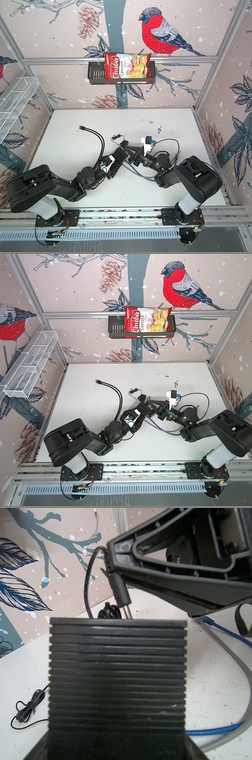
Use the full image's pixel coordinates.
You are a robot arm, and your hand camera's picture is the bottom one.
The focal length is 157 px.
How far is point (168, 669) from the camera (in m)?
0.072
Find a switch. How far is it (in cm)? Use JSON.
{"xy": [116, 674], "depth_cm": 7.2}
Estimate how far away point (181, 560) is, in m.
0.116
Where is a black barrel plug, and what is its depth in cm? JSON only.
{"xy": [120, 590], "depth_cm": 8.9}
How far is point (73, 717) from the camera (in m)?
0.073
